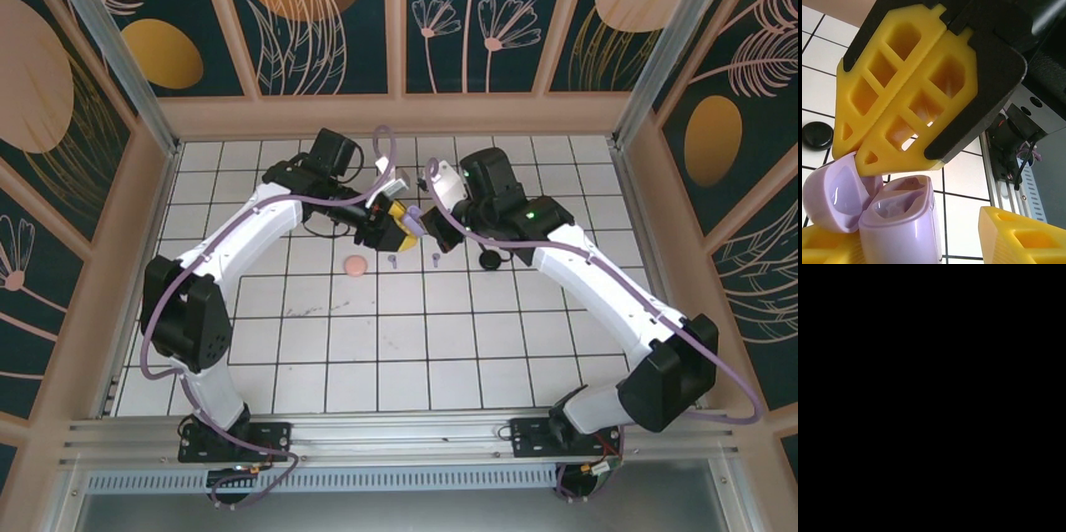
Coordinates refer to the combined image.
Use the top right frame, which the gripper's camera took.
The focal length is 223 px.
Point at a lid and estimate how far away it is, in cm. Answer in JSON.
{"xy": [839, 193], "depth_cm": 6.6}
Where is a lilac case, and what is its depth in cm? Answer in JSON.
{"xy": [898, 225], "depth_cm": 5.6}
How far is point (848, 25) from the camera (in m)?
0.535
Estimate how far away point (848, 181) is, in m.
0.072
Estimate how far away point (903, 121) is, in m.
0.076
